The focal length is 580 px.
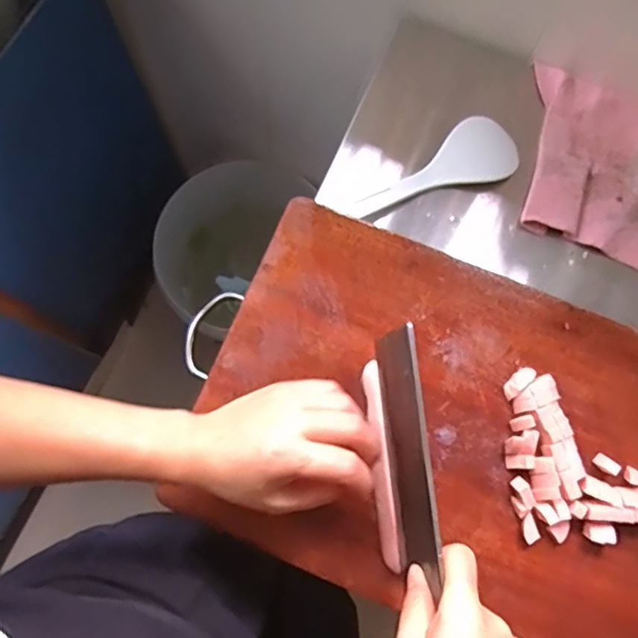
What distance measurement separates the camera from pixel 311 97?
92.4 cm

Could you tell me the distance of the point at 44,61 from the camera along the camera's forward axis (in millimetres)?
684

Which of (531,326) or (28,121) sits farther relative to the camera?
(28,121)

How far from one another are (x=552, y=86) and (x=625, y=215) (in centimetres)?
13.9

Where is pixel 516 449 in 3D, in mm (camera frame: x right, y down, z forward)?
(154, 102, 451)

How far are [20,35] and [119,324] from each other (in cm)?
66.1

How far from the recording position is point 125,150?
2.846 ft

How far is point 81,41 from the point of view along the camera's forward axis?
704mm

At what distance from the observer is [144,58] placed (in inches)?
31.11

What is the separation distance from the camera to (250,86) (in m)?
0.895

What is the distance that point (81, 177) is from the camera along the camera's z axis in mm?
841

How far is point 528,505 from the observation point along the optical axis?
44.2 cm

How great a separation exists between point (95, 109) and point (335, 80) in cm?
36.1

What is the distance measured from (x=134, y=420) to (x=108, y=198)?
24.10 inches

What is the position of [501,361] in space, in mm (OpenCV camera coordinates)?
(150, 34, 474)

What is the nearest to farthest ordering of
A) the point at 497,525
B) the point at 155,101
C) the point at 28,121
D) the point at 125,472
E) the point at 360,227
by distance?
1. the point at 125,472
2. the point at 497,525
3. the point at 360,227
4. the point at 28,121
5. the point at 155,101

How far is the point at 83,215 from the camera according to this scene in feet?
2.905

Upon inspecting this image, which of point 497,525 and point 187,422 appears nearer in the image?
point 187,422

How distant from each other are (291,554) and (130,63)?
2.199 ft

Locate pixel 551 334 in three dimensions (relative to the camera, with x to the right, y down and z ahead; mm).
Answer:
(192, 13, 478)

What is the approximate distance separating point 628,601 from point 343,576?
213 millimetres

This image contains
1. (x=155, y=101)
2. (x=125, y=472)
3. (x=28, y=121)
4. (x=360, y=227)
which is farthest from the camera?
(x=155, y=101)

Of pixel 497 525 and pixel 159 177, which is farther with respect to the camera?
pixel 159 177
